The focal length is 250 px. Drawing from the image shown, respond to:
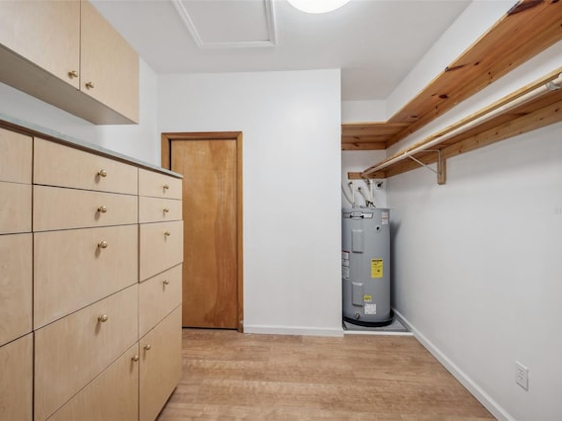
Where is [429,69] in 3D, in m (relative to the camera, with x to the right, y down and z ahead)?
(1.14, -1.08, 1.96)

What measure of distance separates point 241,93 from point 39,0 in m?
1.54

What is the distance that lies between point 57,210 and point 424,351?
2525 mm

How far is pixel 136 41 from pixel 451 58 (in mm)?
2272

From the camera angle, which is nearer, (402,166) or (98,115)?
(98,115)

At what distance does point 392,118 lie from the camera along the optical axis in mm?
2391

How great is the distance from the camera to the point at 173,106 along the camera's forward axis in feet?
7.82

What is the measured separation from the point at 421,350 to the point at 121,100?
9.30ft

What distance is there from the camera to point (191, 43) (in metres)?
1.93

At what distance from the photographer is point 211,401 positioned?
145 cm

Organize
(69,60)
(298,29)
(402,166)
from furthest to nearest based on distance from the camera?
(402,166) → (298,29) → (69,60)

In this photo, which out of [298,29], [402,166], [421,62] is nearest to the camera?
[298,29]

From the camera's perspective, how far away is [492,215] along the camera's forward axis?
4.81 ft

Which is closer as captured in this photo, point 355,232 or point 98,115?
point 98,115

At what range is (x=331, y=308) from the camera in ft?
7.57

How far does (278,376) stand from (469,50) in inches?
86.9

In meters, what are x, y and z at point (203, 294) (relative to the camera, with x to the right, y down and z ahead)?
(-0.76, 0.81, 2.40)

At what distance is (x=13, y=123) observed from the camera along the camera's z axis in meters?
0.58

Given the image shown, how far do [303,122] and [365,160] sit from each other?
1205 millimetres

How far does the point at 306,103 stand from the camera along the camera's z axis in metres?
2.33

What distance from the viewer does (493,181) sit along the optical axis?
1469mm

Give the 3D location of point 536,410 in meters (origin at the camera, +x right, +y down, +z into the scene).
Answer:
(1.18, 0.92, 1.19)

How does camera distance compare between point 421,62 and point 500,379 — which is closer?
point 500,379
